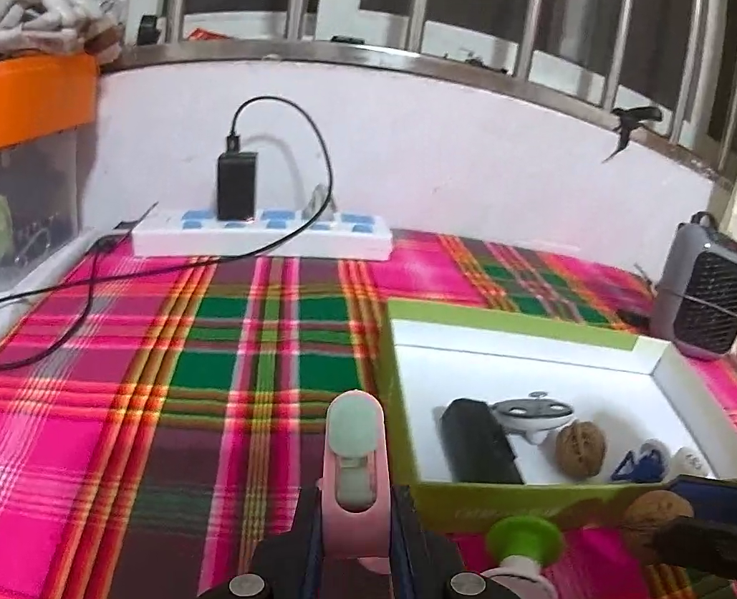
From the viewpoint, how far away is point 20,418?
0.186 meters

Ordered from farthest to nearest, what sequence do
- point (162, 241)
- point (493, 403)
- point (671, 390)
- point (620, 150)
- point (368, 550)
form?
point (620, 150), point (162, 241), point (671, 390), point (493, 403), point (368, 550)

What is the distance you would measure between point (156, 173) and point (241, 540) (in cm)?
45.9

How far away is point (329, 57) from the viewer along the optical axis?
451 millimetres

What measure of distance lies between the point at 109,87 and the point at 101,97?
0.015 metres

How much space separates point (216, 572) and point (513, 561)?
115 millimetres

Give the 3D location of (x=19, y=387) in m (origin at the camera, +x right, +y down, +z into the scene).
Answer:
(-0.216, 0.042, 0.207)

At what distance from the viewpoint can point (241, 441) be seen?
0.204m

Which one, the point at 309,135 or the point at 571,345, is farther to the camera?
the point at 309,135

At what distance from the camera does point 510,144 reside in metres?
0.517

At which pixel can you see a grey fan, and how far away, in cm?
(705, 291), 34.2 cm

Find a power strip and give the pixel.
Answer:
(261, 237)

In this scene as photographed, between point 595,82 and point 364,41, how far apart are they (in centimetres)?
35.7

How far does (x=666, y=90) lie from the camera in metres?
0.563

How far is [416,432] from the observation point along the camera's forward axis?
224 mm

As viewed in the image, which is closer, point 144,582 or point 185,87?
point 144,582

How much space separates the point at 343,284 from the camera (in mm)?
373

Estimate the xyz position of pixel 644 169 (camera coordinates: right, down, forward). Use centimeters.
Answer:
(40.0, -21.1, 54.1)

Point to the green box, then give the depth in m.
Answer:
[498,499], 0.158 m

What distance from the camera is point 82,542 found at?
0.441 feet
